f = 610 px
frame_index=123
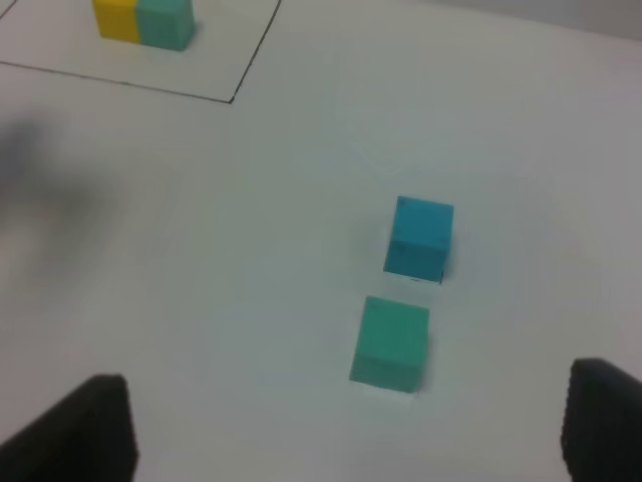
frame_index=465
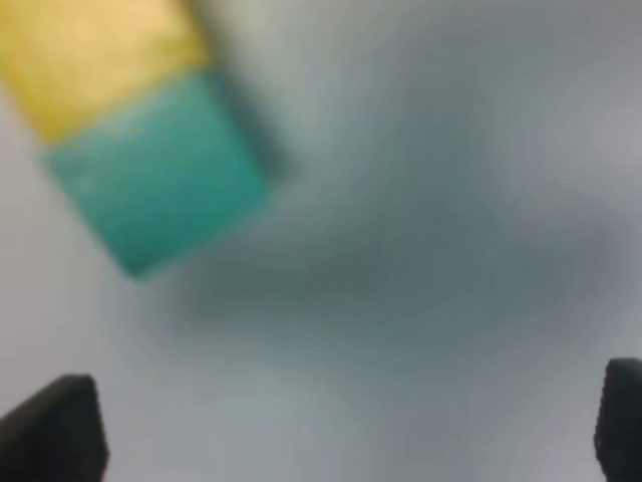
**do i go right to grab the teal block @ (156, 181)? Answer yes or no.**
no

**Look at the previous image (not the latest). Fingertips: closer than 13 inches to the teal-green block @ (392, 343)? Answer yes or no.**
yes

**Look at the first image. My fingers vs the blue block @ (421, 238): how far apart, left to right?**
Probably 2.7 inches to the right.

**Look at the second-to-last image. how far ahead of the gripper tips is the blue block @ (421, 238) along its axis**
Around 10.4 inches forward.

